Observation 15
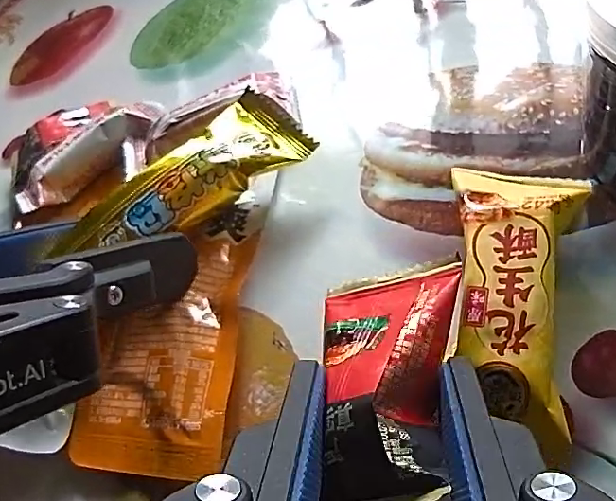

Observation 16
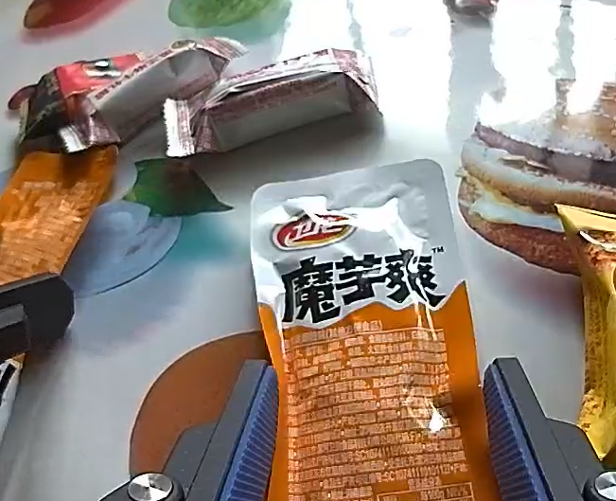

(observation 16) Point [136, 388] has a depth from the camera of fifteen centimetres.
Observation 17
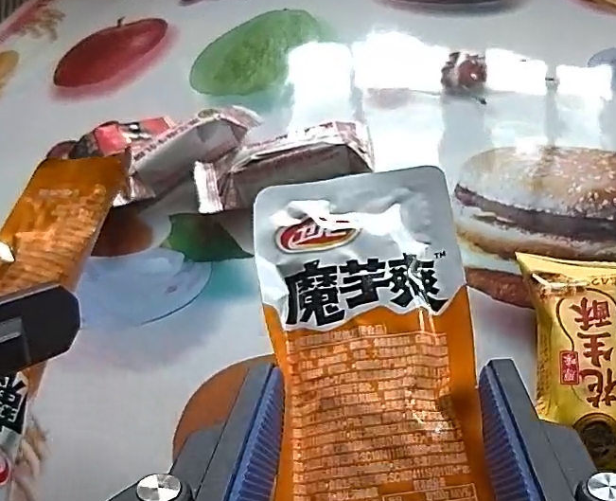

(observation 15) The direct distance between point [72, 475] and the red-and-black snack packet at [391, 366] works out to eleven centimetres.
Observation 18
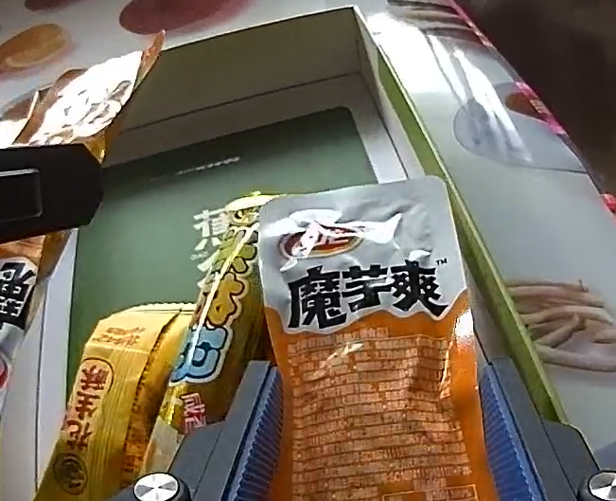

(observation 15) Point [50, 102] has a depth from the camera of thirty centimetres.
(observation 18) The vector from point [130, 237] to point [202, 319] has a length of seven centimetres.
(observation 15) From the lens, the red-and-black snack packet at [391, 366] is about eleven centimetres away.
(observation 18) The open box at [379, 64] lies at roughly twenty-one centimetres from the camera.
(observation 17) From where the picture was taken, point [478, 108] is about twenty-four centimetres away.
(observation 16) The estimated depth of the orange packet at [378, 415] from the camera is twelve centimetres.
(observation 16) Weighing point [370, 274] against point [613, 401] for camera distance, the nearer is point [613, 401].
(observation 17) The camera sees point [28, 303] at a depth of thirteen centimetres.
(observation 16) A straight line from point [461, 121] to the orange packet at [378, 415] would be ten centimetres long.
